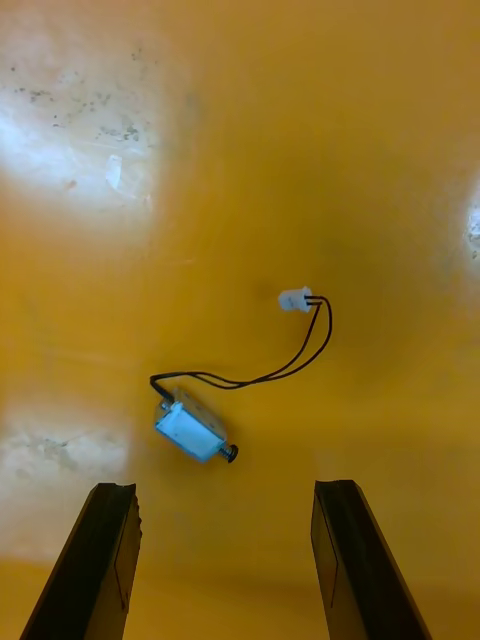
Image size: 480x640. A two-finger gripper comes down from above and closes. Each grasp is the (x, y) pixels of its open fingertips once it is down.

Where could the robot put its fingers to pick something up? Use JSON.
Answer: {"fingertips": [[169, 464], [236, 386]]}

